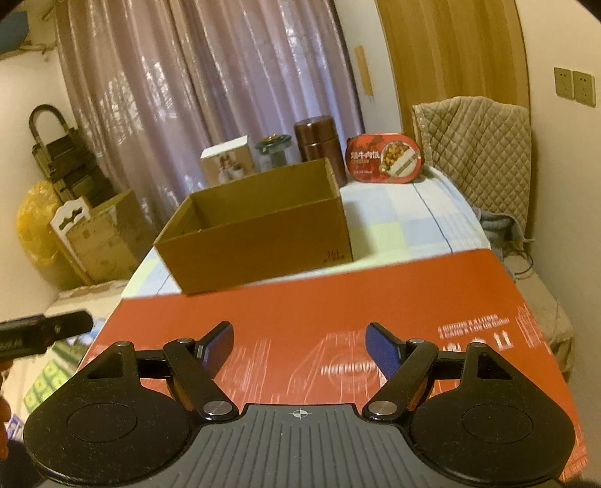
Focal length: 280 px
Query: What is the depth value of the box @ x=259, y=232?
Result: 0.438 meters.
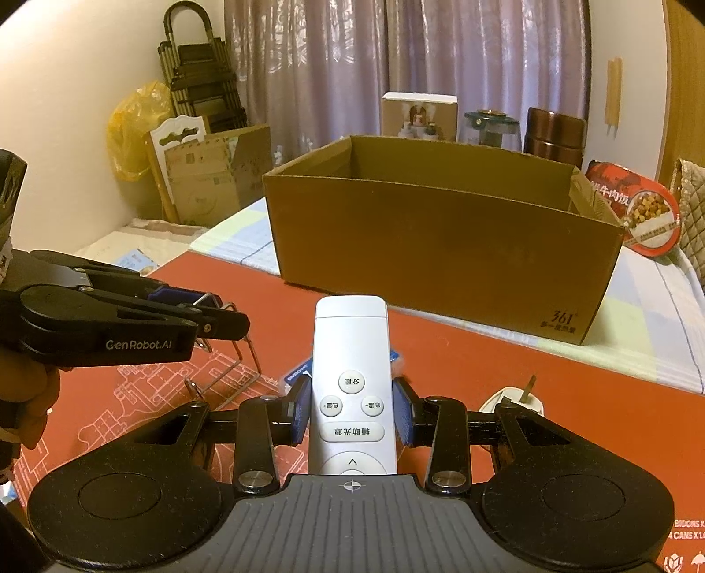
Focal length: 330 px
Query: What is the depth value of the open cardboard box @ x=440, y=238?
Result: 0.264 meters.
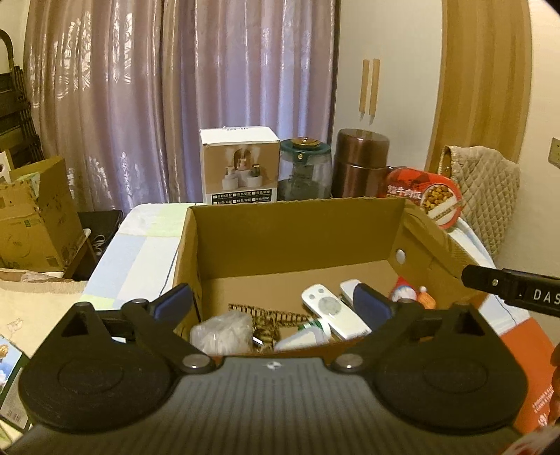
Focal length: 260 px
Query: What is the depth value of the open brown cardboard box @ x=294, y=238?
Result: 0.378 meters.
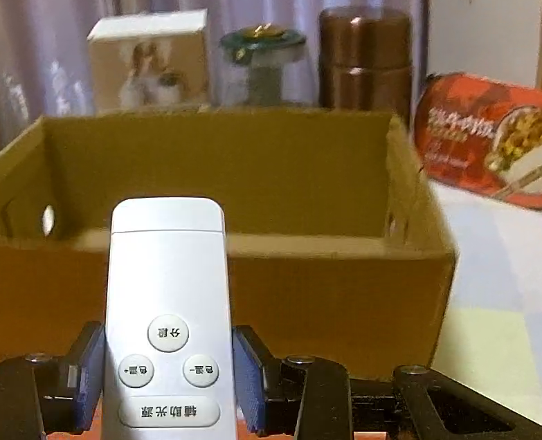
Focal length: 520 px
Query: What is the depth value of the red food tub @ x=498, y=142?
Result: 0.544 meters.
